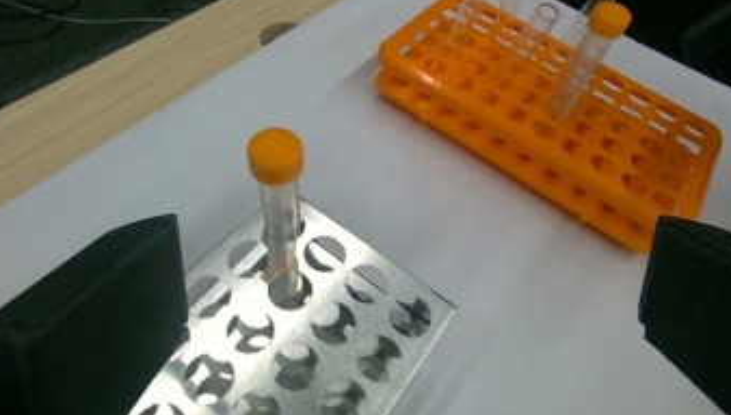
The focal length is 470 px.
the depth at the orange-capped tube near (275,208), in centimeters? 19.4
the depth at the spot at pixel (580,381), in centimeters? 27.4
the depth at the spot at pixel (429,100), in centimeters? 35.7
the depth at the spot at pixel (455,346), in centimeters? 27.5
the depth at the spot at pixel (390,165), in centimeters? 34.3
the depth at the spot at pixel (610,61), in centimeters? 45.3
